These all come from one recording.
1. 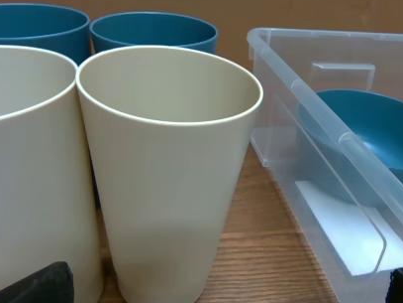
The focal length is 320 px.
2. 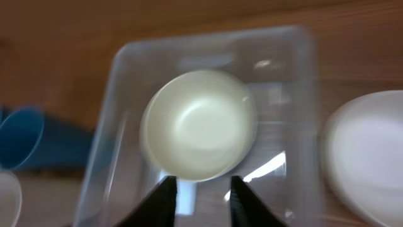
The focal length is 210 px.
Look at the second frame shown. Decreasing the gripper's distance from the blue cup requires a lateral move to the left.
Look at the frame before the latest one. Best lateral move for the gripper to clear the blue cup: right.
